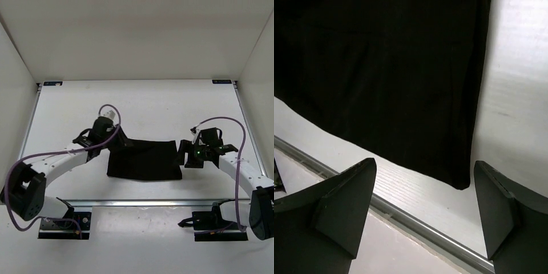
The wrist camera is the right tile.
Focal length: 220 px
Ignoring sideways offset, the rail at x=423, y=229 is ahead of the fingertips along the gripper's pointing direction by 0.7 cm.
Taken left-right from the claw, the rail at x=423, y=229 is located 0.7 cm left.
